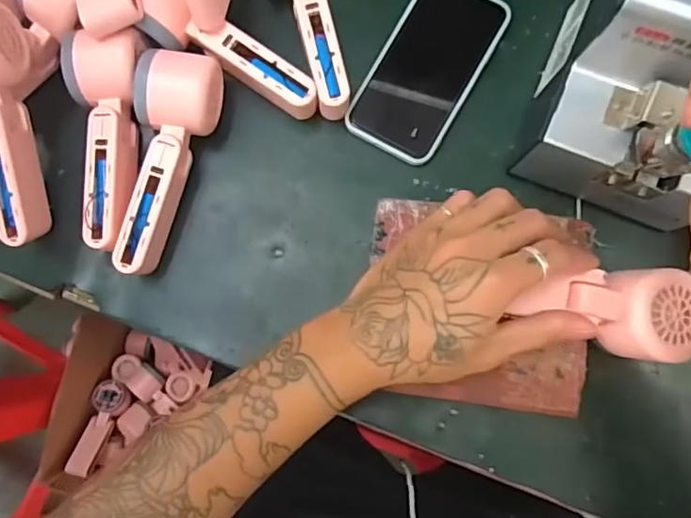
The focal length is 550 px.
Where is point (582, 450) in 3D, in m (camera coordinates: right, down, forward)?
(0.166, 0.135, 0.412)

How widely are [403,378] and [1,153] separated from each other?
0.313 metres

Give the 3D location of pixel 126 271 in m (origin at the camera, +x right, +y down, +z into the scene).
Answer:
(-0.157, 0.009, 0.388)

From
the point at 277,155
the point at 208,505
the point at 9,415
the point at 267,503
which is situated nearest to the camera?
the point at 208,505

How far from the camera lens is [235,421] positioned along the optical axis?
33.1 centimetres

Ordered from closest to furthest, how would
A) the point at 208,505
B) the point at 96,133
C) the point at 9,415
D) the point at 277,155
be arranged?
the point at 208,505 < the point at 96,133 < the point at 277,155 < the point at 9,415

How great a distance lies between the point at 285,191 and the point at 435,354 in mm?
180

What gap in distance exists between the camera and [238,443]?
1.071 feet

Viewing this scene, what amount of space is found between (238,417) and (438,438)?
154 mm

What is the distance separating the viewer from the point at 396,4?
1.481 ft

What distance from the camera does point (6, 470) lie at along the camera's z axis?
1129mm

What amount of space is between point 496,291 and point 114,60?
1.007 feet

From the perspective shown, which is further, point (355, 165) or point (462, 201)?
point (355, 165)

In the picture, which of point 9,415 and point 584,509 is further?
point 9,415

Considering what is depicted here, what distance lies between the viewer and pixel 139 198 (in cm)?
38.9

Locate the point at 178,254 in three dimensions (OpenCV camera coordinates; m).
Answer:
(-0.131, -0.004, 0.424)

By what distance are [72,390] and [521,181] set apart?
803mm

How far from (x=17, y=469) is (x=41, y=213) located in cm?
99.7

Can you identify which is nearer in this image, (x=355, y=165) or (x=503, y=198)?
(x=503, y=198)

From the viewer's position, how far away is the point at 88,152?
38.9cm

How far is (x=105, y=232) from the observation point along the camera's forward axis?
0.387 meters

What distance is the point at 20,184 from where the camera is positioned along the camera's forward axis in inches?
14.98

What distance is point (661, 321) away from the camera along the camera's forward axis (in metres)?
0.352
